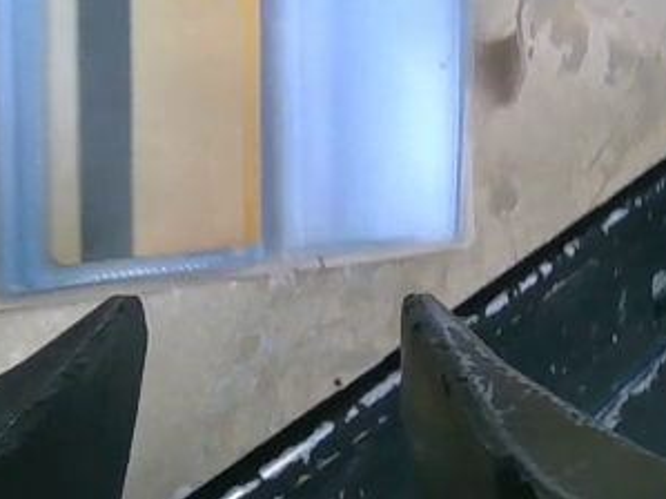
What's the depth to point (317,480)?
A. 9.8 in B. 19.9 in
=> A. 9.8 in
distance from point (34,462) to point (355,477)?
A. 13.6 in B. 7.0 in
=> B. 7.0 in
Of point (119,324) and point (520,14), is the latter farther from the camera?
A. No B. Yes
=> B. Yes
